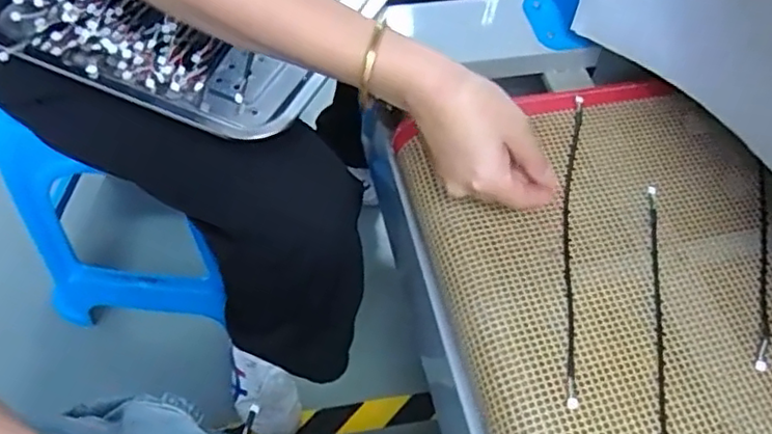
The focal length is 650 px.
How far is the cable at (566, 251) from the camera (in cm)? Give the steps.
Opposite edges: (574, 99), (568, 409)
Physical size ≈ 24.1 cm
Apparent size = √((574 − 568)² + (409 − 99)²) = 310 px
Depth = focal length × physical size ÷ apparent size = 650 × 24.1 ÷ 310 = 50.5 cm
